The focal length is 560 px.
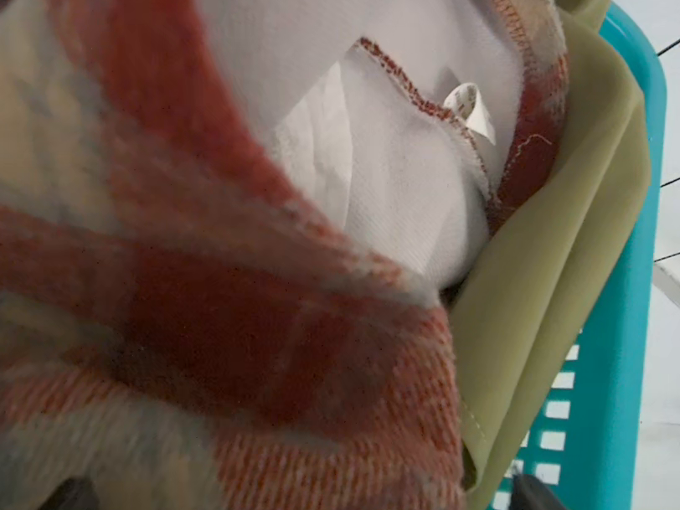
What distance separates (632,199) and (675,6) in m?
0.157

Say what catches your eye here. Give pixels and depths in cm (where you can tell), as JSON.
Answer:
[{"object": "plaid skirt", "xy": [150, 286]}, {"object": "teal basket", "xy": [629, 286], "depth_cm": 23.0}, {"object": "olive skirt", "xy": [560, 215], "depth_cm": 19.0}]

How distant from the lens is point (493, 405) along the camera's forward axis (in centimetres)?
17.8

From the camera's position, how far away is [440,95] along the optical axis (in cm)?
17.9

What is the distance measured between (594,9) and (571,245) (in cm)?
9.2

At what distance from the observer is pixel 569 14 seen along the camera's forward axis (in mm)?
202

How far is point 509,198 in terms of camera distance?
7.90 inches

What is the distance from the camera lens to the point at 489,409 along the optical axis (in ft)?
0.582

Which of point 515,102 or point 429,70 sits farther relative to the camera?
point 515,102

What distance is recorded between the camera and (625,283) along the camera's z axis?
0.756 feet

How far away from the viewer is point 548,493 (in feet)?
0.317

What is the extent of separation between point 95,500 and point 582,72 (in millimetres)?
187

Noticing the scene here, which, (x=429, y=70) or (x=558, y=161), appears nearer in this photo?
(x=429, y=70)

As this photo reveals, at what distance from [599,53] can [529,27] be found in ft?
0.086

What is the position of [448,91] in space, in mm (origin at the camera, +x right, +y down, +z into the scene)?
(34, -50, 182)

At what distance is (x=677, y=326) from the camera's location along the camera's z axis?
1.375 ft

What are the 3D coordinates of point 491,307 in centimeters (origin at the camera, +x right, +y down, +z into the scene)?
(4.6, 1.4, 18.4)
